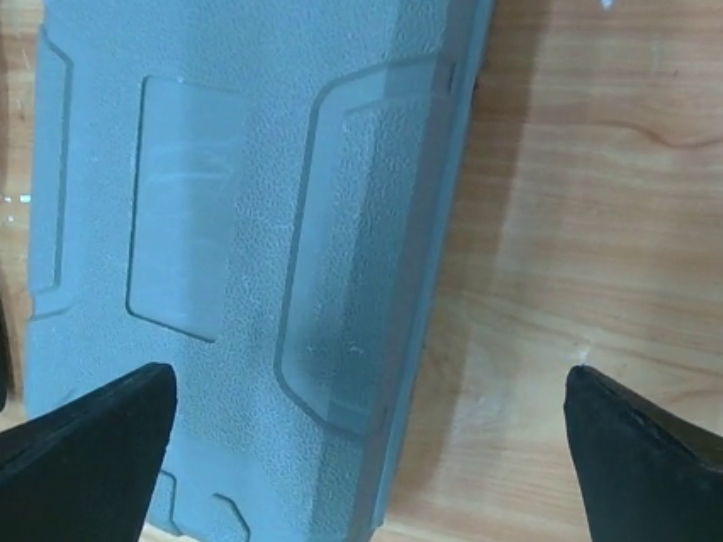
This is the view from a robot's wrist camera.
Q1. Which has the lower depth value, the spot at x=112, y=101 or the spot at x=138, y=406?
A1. The spot at x=138, y=406

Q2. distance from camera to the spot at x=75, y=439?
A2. 4.2 inches

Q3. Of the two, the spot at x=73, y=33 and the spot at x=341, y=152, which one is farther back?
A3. The spot at x=73, y=33

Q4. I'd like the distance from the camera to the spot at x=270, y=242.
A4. 6.5 inches

